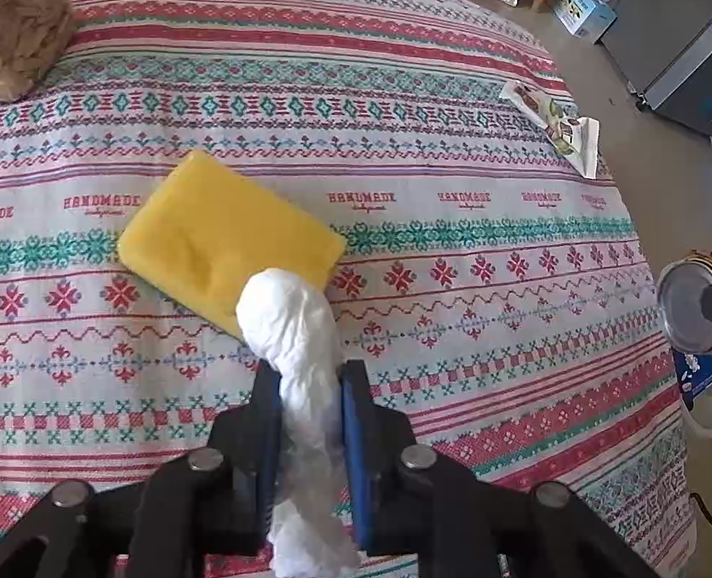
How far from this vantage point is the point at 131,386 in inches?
6.55

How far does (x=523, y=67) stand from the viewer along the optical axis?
1.164 feet

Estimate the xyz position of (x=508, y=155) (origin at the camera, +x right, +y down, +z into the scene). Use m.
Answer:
(0.112, -0.094, 0.297)

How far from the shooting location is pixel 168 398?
174 mm

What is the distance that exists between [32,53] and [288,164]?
0.565 feet

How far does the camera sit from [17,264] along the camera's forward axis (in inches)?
6.43

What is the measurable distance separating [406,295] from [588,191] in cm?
20.7

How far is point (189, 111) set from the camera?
0.23 m

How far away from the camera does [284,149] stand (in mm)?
238

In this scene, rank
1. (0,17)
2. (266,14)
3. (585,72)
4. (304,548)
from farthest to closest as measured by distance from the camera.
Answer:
(585,72), (266,14), (0,17), (304,548)

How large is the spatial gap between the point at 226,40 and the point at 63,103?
0.12 m

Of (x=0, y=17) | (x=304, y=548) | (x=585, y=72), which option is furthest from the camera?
(x=585, y=72)

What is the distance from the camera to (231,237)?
0.582ft

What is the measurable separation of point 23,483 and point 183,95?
0.22 metres

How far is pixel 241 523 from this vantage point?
64 millimetres

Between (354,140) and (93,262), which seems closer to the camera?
(93,262)

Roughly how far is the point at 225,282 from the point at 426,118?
18.8 cm

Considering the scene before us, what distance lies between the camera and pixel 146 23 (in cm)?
23.2

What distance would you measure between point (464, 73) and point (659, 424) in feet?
1.03

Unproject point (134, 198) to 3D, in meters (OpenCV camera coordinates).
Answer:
(-0.108, -0.044, 0.194)

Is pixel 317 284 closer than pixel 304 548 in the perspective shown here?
No

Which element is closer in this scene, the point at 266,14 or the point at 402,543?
the point at 402,543

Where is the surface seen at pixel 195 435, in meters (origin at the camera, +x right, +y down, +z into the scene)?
(-0.067, 0.064, 0.173)
